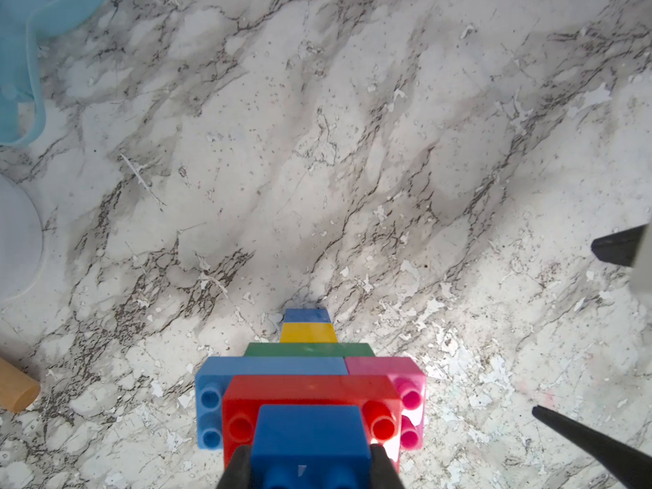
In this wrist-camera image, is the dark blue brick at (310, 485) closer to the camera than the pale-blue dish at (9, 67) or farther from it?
closer
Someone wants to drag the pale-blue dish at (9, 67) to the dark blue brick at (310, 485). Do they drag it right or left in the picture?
right
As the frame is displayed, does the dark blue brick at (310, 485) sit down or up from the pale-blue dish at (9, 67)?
down
